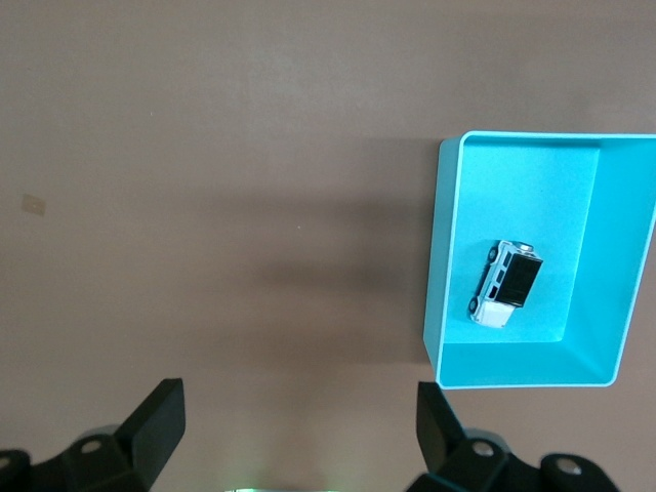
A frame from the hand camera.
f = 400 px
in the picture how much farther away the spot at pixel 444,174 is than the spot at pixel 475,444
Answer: 39.4 cm.
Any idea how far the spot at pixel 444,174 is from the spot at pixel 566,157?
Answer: 18.2 cm.
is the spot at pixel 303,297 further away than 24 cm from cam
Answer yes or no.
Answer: Yes.
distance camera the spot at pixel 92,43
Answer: 47.6 cm.
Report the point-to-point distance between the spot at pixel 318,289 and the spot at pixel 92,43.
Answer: 42.1 cm.
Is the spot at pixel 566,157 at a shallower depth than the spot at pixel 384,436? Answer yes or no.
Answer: Yes.
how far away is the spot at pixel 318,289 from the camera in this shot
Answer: 57.2 cm.
